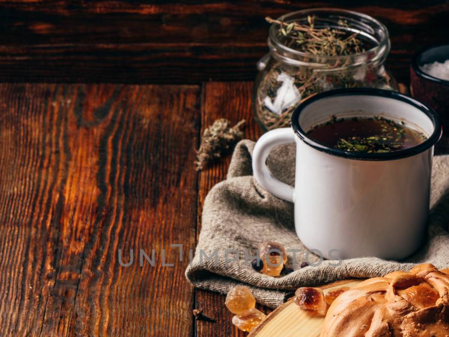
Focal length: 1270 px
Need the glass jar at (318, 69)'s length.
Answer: 4 inches
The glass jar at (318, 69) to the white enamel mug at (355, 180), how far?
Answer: 6 inches
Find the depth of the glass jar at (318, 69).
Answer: 36 inches
